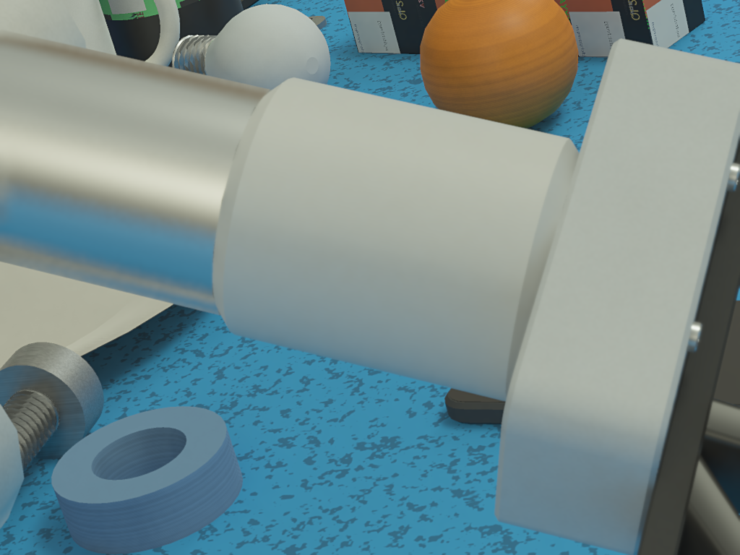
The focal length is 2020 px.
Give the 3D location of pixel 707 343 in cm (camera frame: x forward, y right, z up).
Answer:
(33.7, 5.6, -1.1)

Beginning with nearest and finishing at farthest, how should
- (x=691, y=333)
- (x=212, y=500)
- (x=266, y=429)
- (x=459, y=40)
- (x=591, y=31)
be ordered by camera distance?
(x=691, y=333), (x=212, y=500), (x=266, y=429), (x=459, y=40), (x=591, y=31)

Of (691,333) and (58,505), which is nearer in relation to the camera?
(691,333)

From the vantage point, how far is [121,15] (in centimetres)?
106.8

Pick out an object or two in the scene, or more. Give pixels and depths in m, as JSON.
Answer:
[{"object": "bulb", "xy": [259, 49], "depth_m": 0.940}]

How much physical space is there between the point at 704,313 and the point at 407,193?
0.178ft

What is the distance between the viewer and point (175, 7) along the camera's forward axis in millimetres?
1018

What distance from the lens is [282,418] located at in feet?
2.261

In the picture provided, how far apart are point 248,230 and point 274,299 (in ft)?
0.043

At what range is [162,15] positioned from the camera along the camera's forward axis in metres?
1.017

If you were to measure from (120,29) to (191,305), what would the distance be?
2.400 feet

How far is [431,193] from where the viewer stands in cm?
33.8

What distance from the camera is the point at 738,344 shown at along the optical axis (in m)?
0.636

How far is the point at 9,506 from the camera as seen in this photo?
1.450 ft

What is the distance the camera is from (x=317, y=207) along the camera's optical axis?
33.9cm

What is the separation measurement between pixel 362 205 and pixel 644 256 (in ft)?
0.156

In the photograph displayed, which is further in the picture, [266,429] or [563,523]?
[266,429]

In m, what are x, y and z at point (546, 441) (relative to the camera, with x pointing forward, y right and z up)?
(0.320, 0.028, -0.026)
